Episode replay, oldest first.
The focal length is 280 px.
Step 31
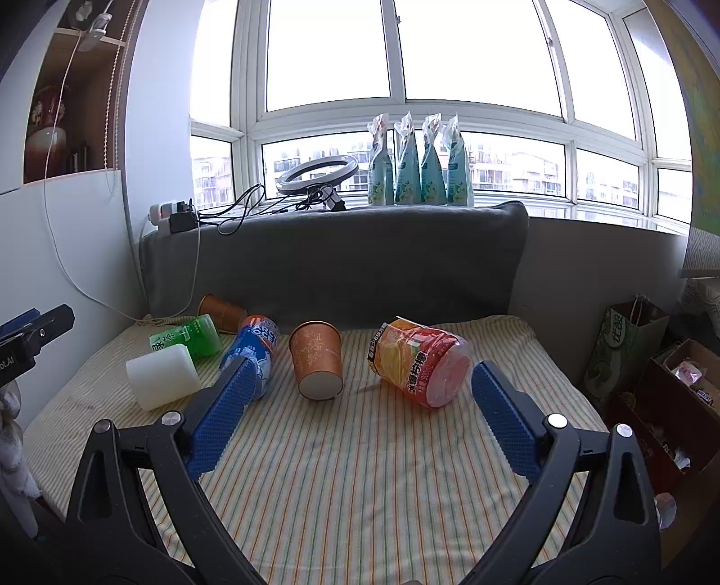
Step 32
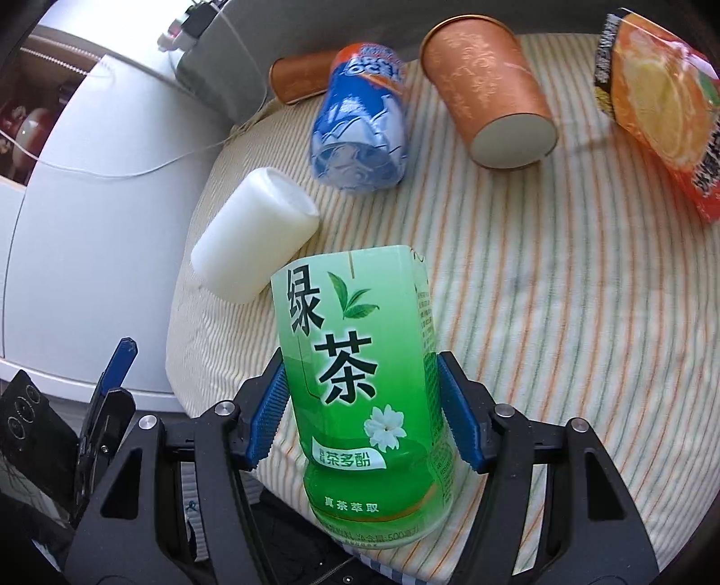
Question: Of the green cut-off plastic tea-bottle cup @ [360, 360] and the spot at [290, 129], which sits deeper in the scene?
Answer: spot at [290, 129]

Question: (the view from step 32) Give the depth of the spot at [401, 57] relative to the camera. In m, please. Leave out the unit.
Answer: 0.241

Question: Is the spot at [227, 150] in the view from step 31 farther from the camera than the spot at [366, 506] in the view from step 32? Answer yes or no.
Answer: yes

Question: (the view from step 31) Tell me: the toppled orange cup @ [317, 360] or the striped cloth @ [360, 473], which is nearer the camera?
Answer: striped cloth

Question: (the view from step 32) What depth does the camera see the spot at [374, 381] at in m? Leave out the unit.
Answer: 0.081

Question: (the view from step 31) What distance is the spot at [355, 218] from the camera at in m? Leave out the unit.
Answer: 0.449

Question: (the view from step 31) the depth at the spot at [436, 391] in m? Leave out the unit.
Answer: 0.265

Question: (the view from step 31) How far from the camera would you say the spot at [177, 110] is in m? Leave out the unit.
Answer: 0.609

